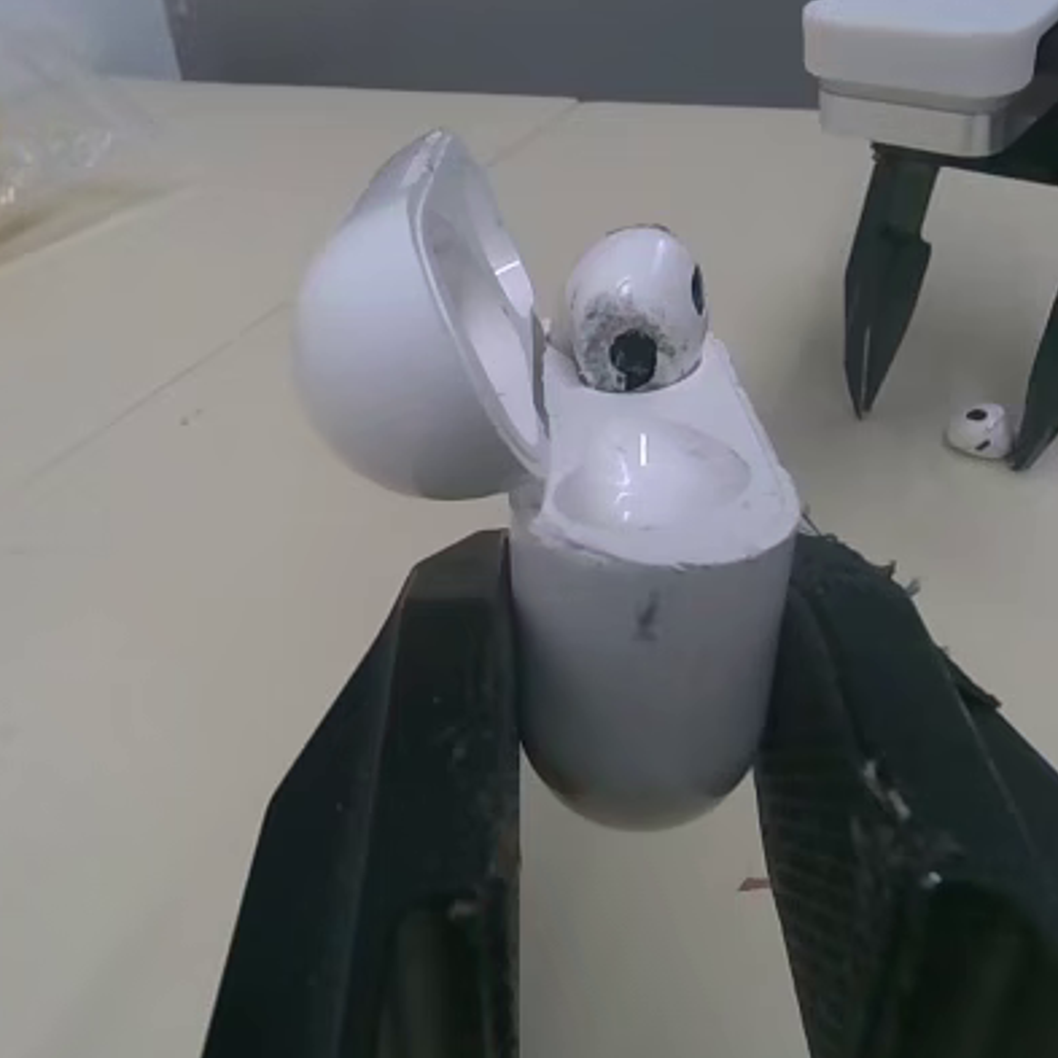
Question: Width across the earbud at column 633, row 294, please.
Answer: I'd put it at 1.1 centimetres.

